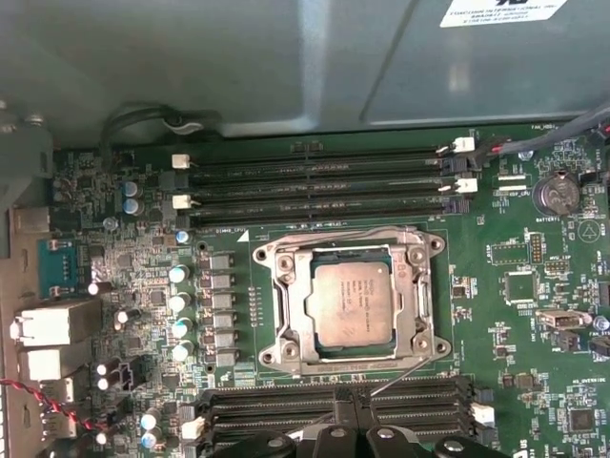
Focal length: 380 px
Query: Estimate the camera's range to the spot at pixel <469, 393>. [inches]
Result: I'd say 7.5 in.
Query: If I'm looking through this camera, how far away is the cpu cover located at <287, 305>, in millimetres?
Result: It's about 200 mm away.
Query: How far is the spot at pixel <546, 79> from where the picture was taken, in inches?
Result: 5.9 in, roughly.
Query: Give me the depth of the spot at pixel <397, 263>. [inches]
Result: It's roughly 7.7 in from the lens.
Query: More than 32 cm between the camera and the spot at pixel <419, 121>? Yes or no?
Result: no
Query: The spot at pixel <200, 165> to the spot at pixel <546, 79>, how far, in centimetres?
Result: Around 16.3 cm.
